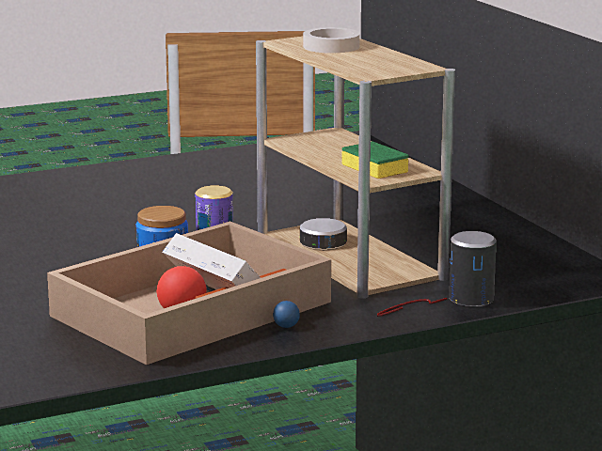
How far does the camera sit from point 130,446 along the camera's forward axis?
153.54 inches

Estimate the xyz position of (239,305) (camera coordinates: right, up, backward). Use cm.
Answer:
(-9.6, -12.6, -248.2)

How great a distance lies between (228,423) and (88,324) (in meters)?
1.589

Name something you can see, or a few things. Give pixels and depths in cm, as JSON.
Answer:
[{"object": "can", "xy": [472, 269], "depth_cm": 257.3}, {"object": "sponge", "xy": [379, 160], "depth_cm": 263.1}]

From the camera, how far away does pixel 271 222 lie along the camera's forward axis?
9.867ft

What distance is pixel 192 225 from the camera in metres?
2.987

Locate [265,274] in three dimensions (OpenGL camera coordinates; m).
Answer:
(-0.058, -0.081, -2.609)

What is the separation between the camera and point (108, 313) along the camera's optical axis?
242.9cm

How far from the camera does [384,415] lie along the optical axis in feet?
12.205

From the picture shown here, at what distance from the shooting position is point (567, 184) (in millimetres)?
2879

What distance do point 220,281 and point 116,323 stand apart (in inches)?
8.28

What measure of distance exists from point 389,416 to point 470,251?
120.1cm

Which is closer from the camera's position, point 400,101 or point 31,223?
point 31,223

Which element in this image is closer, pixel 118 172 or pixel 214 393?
pixel 118 172

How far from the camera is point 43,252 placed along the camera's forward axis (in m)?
2.849

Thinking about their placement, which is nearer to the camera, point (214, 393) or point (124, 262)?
point (124, 262)

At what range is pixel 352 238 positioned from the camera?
114.03 inches

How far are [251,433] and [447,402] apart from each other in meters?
0.714
